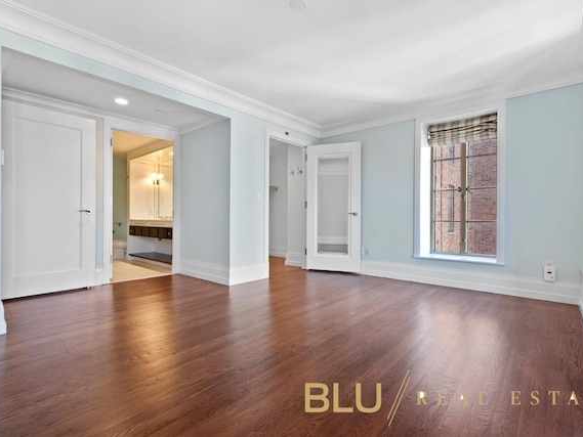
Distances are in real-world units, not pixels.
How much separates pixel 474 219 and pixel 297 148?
11.6 feet

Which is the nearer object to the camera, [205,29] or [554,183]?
[205,29]

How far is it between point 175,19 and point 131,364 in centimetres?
256

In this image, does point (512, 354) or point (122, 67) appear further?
point (122, 67)

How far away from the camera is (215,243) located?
4.46 metres

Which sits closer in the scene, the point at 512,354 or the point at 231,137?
the point at 512,354

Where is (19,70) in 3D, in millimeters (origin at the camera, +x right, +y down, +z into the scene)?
(-2616, -1434, 3071)

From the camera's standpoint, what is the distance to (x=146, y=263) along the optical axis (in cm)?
618

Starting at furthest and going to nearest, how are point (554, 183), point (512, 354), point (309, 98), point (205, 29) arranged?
point (309, 98)
point (554, 183)
point (205, 29)
point (512, 354)

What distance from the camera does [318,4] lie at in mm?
2298

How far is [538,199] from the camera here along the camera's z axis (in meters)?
3.43

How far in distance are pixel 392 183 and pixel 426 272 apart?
1.38 meters

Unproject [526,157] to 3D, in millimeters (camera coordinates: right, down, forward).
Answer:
(2703, -707, 3509)

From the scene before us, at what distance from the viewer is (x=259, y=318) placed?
2.78 meters

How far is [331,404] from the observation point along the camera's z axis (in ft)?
4.93

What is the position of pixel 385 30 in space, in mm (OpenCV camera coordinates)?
(793, -1581, 2588)

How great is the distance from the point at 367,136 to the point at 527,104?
2.08 meters

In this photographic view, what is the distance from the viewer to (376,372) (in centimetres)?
181

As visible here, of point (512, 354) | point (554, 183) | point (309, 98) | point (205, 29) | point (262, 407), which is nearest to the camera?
point (262, 407)

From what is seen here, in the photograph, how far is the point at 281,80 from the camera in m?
3.60

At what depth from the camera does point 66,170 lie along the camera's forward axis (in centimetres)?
382

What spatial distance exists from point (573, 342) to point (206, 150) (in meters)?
4.53

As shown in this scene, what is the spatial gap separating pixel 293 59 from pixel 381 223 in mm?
2726
